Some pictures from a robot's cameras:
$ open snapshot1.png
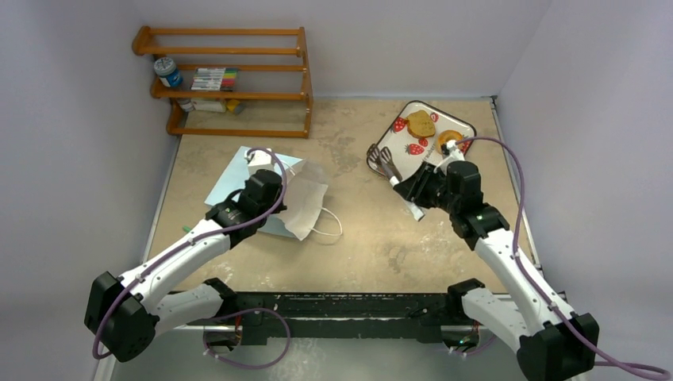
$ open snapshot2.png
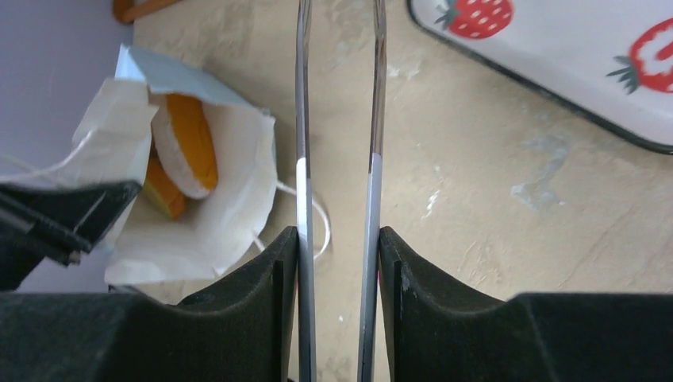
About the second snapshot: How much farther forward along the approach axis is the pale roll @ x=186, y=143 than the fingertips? 23.8 cm
